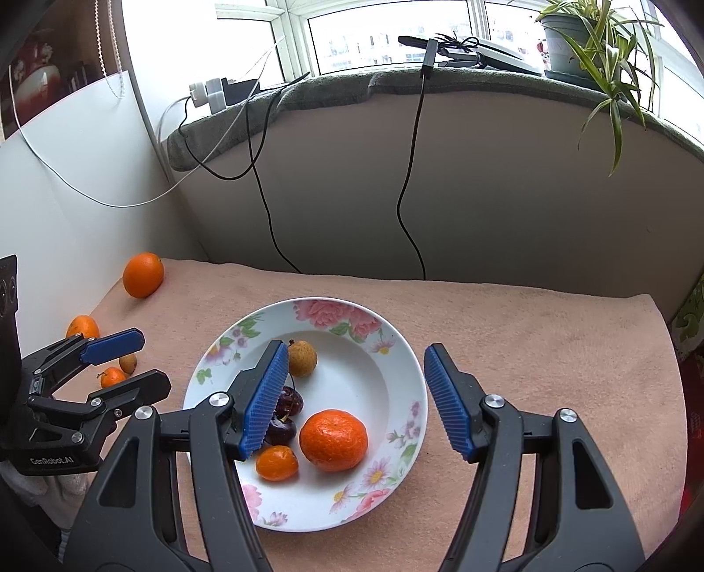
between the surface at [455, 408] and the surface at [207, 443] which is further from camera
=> The surface at [455, 408]
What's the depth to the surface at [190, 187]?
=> Approximately 453 mm
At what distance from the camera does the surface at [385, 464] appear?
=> Approximately 127 mm
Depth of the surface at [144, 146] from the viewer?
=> Approximately 380 mm
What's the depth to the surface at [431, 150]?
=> Approximately 289 mm
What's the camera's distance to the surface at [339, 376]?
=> Approximately 195 mm
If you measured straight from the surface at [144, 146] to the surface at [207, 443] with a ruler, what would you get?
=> Approximately 598 mm
